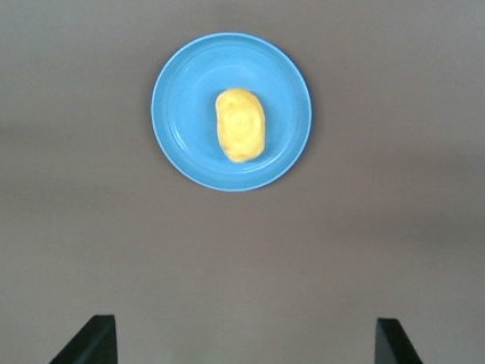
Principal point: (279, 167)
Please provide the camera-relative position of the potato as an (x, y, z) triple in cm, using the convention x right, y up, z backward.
(-4.6, 4.9, -52.6)
